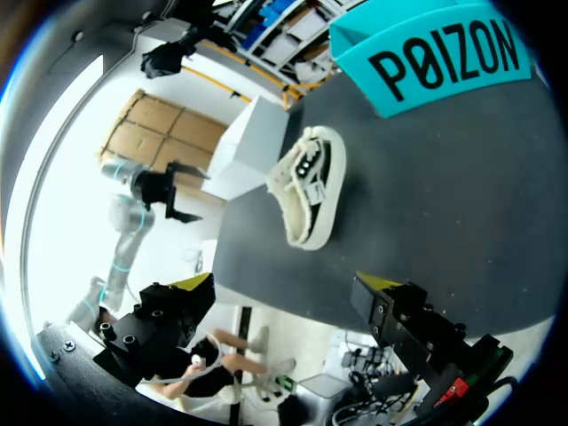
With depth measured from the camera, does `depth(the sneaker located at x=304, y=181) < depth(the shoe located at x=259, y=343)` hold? yes
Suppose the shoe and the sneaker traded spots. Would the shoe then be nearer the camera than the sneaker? yes
